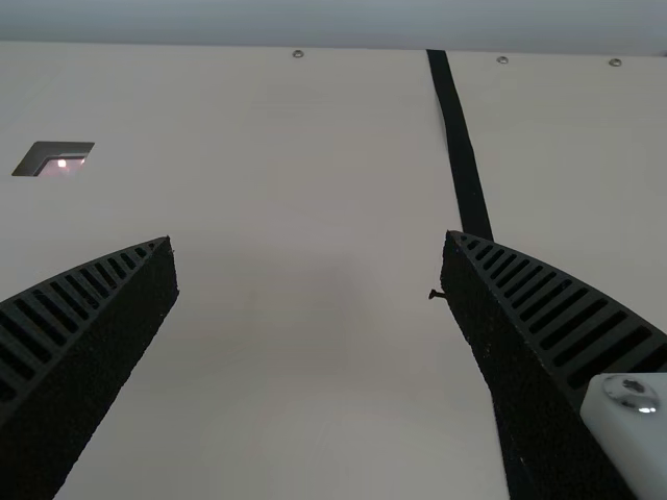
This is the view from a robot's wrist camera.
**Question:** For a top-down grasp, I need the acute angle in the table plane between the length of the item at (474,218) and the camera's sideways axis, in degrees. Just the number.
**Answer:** 88

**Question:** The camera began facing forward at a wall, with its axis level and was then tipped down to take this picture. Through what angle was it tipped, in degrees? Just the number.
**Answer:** 54

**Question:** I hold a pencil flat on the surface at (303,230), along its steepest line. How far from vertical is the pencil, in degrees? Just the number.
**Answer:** 90

